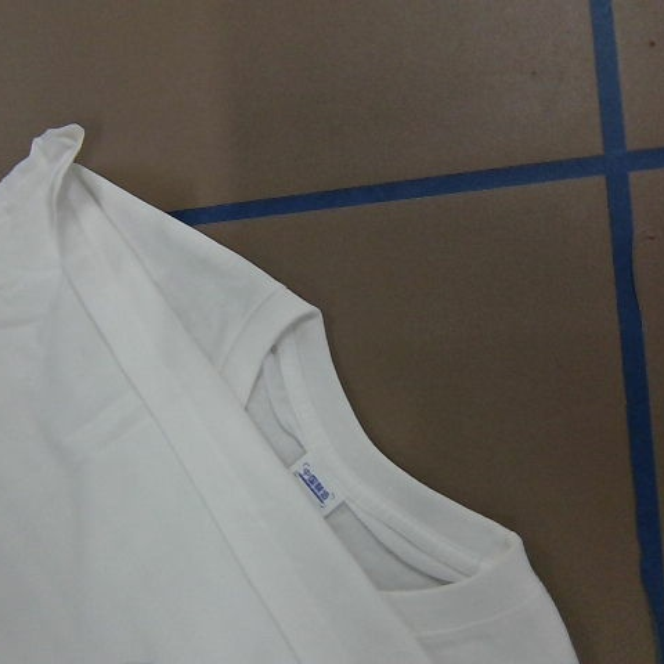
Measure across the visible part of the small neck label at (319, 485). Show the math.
Actual size ≈ 2.8 cm
Opposite edges: (300, 459), (335, 506)
Size in pixels = √((335 - 300)² + (506 - 459)²) = 59 px
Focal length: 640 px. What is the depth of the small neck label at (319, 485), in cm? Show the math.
Distance = focal length × actual size / size in pixels = 640 × 2.8 / 59 = 30.4 cm
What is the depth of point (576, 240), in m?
0.308
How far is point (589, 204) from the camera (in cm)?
30.8
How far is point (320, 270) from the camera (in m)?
0.340
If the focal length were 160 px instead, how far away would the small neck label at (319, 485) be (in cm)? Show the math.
Distance = focal length × actual size / size in pixels = 160 × 2.8 / 59 = 7.6 cm
